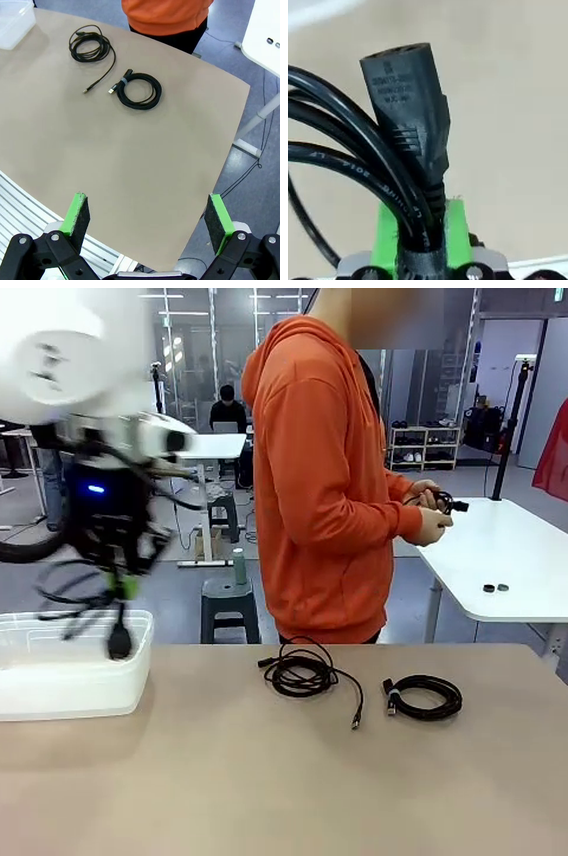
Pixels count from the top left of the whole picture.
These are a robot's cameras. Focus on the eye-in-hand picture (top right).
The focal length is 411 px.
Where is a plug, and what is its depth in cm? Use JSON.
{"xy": [404, 97], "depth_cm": 13.0}
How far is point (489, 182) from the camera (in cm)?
47.0
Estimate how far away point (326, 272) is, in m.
0.530
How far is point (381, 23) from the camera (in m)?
0.437
